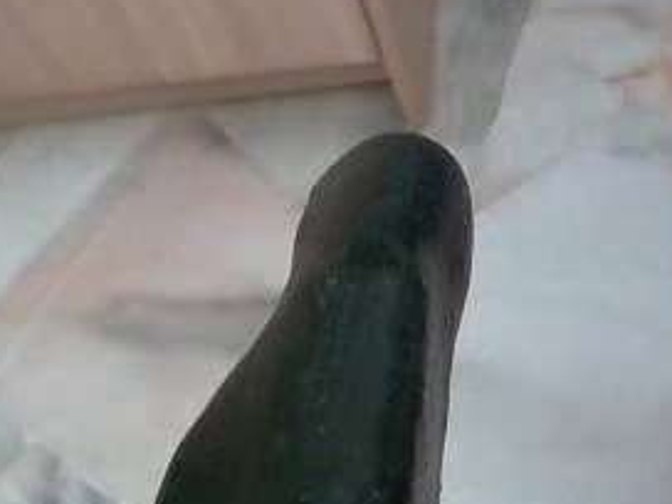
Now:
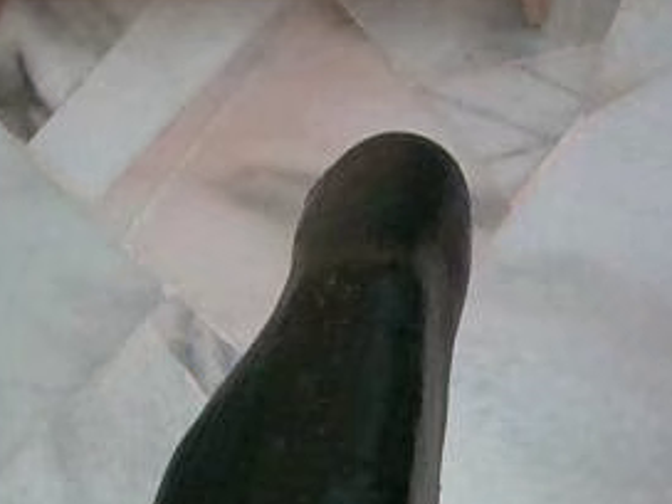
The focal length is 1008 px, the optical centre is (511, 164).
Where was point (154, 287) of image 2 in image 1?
[14, 437]
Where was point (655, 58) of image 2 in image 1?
[540, 151]
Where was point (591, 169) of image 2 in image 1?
[482, 268]
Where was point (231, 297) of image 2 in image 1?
[100, 440]
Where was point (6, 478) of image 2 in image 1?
out of view
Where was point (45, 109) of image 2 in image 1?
out of view
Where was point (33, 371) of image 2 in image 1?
out of view
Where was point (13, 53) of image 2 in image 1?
out of view
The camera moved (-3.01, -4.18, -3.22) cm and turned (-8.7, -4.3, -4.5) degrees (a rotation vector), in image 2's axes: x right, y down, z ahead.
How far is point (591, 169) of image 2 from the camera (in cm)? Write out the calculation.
Match in image 1: (482, 268)
Lens distortion: small
Corrected for the turn = (482, 268) rotated by (8.7, 4.3, 4.5) degrees = (556, 115)
Shift in y = 115 - 169 = -54 px
Pixels from centre = 115 - 164 = -49 px
Depth = (focal length × move down - pixels from centre × move ahead) / shift = (1008 × (-4.18) - (-49) × (-3.22)) / (-54) = (-4213.44 - 157.78) / (-54) = -4371.22 / (-54) = 80.9 cm
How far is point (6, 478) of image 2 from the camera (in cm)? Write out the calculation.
Match in image 1: out of view, so can't triangulate
Depth by eye ≈ 77.1 cm
